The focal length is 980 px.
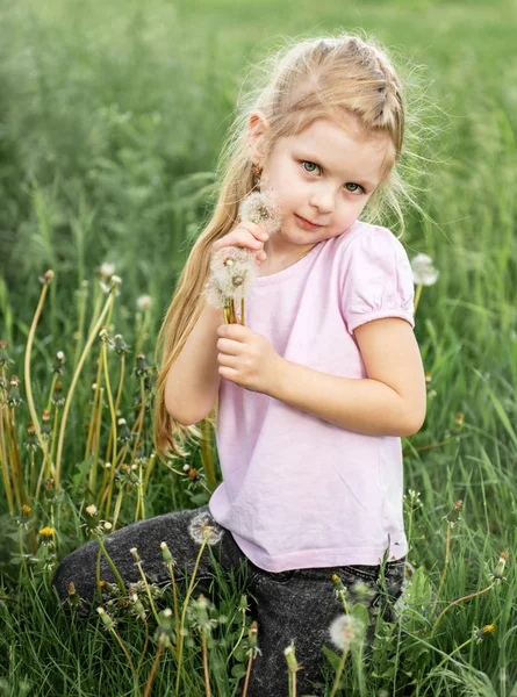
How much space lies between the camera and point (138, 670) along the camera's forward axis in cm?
193

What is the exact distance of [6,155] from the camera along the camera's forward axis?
406 centimetres

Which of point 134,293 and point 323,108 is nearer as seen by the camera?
point 323,108

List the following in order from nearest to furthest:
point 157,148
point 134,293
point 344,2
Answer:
point 134,293, point 157,148, point 344,2

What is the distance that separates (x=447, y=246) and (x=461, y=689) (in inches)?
94.1

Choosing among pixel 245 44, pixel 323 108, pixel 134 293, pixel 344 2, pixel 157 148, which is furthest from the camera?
pixel 344 2

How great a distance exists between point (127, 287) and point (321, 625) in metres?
2.04

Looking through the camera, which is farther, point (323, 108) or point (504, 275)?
point (504, 275)

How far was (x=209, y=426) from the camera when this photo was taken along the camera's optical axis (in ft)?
8.32

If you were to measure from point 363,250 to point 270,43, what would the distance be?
5764mm

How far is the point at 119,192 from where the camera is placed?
404cm

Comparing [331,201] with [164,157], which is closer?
[331,201]

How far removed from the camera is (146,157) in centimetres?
436

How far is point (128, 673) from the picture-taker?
2.04m

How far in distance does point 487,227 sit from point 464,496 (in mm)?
1566

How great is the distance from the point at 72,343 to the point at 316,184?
1.58 metres

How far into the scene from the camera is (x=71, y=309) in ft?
11.4

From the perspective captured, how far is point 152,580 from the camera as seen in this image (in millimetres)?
2176

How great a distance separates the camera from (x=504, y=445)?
2.83m

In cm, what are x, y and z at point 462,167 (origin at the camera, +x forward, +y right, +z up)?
(421, 88, 78)

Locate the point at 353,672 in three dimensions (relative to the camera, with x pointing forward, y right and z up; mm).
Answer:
(1884, 183, -621)

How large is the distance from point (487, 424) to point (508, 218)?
4.33ft

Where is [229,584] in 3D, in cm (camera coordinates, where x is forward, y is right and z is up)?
(214, -6, -52)
